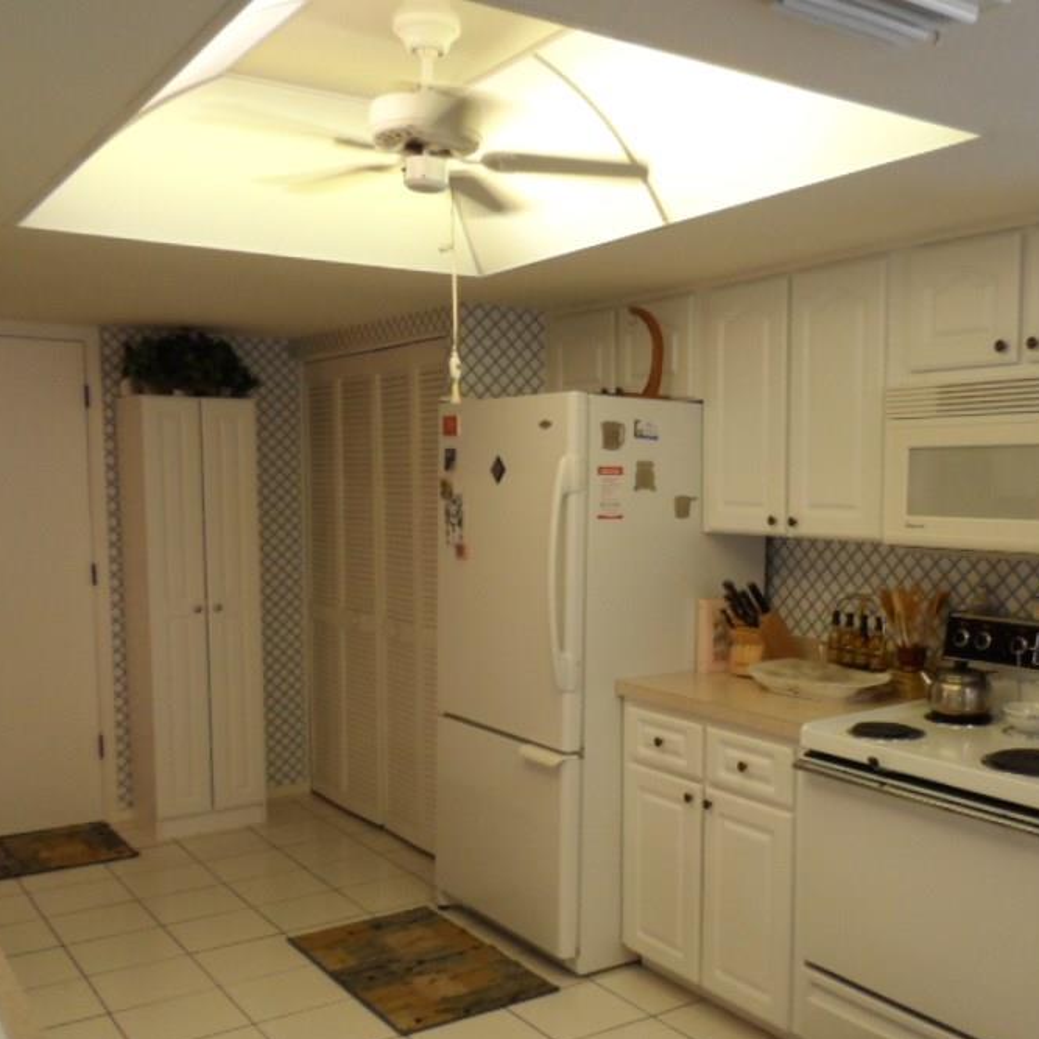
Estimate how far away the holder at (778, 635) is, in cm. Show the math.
Edges: (777, 612), (777, 659)
Actual size ≈ 15.7 cm
Size in the image = 659 - 612 = 47 px
Focal length ≈ 1100 px
Distance from the camera = focal length * actual size / size in the image = 1100 * 15.7 / 47 = 367.4 cm
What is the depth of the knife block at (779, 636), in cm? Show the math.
Edges: (775, 612), (775, 660)
Actual size ≈ 15.9 cm
Size in the image = 660 - 612 = 48 px
Distance from the camera = focal length * actual size / size in the image = 1100 * 15.9 / 48 = 364.4 cm
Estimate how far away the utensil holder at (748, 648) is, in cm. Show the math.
Edges: (746, 627), (746, 676)
Actual size ≈ 16.2 cm
Size in the image = 676 - 627 = 49 px
Distance from the camera = focal length * actual size / size in the image = 1100 * 16.2 / 49 = 363.7 cm
